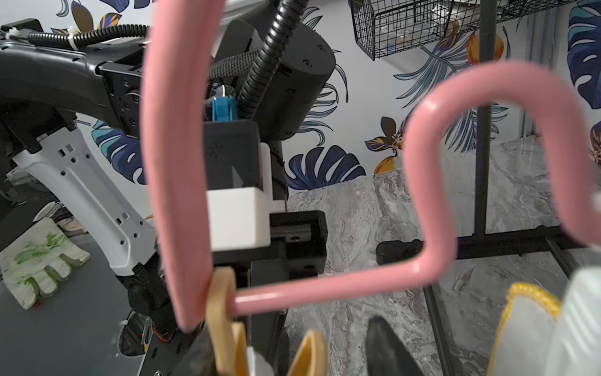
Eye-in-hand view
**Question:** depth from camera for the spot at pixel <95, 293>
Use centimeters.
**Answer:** 65.7 cm

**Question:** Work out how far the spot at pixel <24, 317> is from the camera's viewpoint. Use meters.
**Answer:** 0.652 m

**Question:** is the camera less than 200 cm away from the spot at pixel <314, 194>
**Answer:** Yes

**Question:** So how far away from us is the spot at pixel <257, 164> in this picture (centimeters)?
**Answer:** 12.7 cm

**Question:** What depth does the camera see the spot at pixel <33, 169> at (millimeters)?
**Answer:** 369 mm

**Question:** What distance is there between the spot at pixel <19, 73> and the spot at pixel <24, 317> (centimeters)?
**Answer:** 57.1 cm

